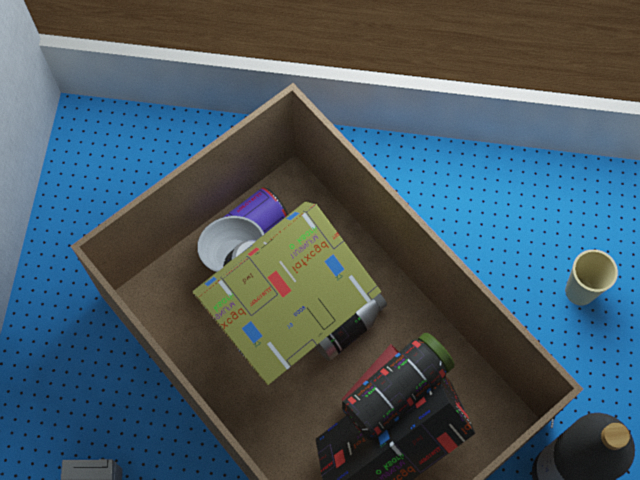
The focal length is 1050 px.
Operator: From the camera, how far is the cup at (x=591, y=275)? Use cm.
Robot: 164
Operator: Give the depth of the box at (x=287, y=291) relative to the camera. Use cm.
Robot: 144
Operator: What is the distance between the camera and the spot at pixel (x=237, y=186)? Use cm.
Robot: 167
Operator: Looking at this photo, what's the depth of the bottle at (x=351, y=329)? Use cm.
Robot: 158
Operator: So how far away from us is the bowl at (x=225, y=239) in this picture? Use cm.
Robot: 162
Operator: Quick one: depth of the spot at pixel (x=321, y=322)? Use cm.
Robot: 145
